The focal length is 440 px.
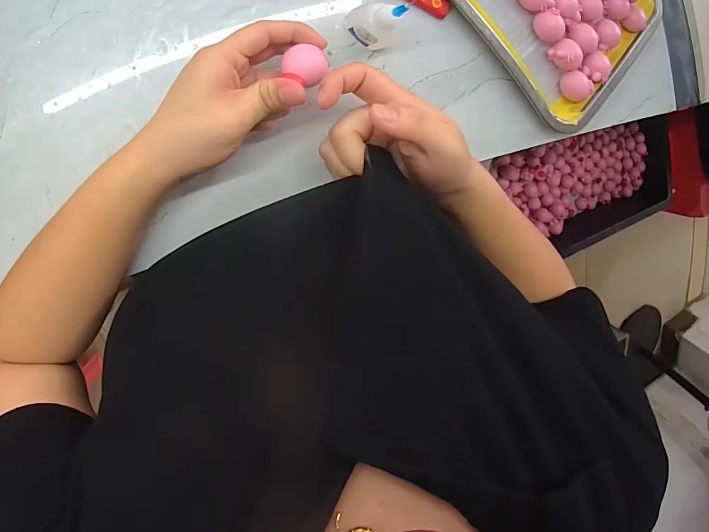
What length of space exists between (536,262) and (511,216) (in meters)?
0.049

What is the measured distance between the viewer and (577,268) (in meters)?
1.489

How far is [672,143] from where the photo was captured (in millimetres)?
914

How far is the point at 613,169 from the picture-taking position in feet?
3.062

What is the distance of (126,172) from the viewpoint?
0.764 feet

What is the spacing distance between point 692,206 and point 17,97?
1469 mm

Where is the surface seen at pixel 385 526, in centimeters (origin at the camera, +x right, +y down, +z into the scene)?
(1.7, 11.4, 16.7)

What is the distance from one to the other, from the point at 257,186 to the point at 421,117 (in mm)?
132

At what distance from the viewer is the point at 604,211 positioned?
0.954m

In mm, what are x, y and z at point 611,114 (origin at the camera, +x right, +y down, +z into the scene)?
(285, -162, 395)

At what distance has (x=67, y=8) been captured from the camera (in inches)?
9.22

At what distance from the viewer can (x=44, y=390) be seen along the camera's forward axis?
9.08 inches

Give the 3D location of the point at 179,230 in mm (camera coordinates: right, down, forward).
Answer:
(-127, -27, 300)

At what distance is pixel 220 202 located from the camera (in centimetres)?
30.6

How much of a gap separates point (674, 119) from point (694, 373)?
144.6cm

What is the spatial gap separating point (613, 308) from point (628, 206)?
123.9 centimetres

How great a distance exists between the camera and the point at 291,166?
311mm
